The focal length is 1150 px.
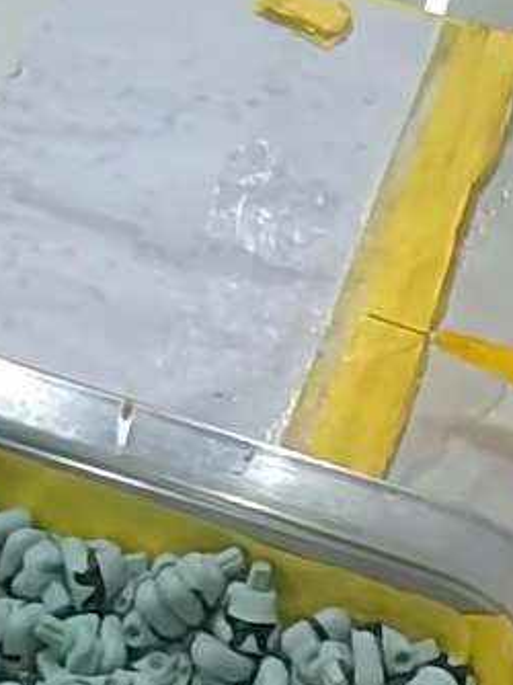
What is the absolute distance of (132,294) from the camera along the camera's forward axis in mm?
234

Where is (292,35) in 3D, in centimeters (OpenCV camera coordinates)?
(0.9, -7.3, 27.1)

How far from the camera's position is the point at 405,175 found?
9.92 inches

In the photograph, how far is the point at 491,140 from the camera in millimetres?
261

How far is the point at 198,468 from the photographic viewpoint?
199 millimetres

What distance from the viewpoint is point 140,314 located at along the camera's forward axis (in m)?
0.231

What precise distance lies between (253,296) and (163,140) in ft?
0.148

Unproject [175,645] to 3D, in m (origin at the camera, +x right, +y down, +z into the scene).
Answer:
(-0.014, 0.050, 0.196)

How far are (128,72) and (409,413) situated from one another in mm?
103

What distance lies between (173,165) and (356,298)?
0.166 ft

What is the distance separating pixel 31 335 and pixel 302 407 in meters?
0.055

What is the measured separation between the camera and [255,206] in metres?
0.245

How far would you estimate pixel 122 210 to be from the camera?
9.56 inches

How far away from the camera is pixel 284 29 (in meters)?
0.272

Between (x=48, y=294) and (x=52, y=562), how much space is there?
0.059m

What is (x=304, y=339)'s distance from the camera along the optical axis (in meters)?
0.231

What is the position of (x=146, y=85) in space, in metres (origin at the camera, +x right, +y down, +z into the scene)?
(-0.025, -0.059, 0.261)

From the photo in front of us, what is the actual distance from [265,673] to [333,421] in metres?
0.052
